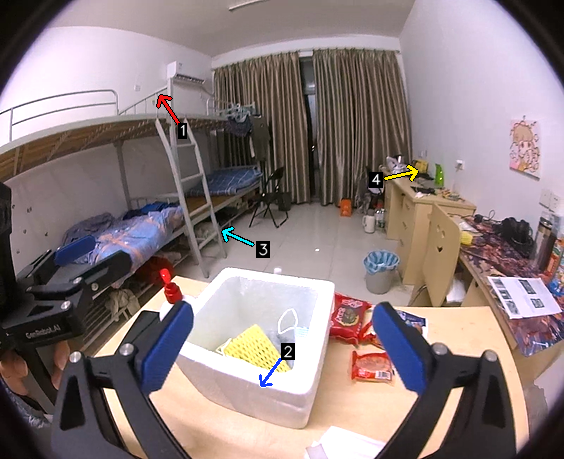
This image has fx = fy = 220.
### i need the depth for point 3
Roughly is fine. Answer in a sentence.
The range from the camera to point 3 is 2.8 meters.

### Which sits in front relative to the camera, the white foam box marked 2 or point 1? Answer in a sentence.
Of the white foam box marked 2 and point 1, the camera is closer to the white foam box marked 2.

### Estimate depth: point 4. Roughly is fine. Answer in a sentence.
Looking through the camera, point 4 is about 2.2 meters away.

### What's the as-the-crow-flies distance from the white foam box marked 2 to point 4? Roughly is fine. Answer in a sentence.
The vector from the white foam box marked 2 to point 4 has a length of 2.8 meters.

